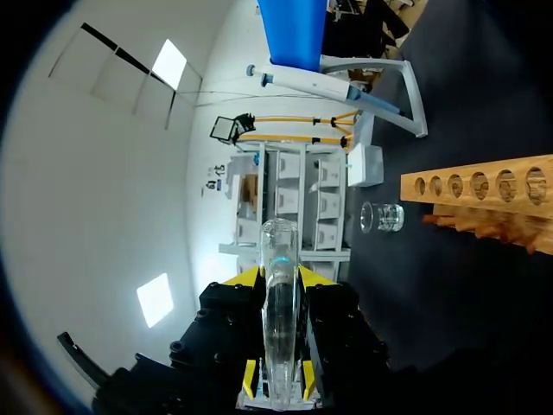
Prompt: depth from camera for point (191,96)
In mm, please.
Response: In this image, the depth of point (191,96) is roughly 2253 mm.

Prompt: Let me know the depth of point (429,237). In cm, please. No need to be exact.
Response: Looking through the camera, point (429,237) is about 22 cm away.

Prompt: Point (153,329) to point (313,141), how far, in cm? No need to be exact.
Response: Point (313,141) lies at a distance from point (153,329) of about 301 cm.

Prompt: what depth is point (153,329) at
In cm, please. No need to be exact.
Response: Along the camera's viewing axis, point (153,329) is 150 cm out.

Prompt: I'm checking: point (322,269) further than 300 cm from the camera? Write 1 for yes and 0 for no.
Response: 0

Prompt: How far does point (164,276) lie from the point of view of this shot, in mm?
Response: The camera is separated from point (164,276) by 1909 mm.

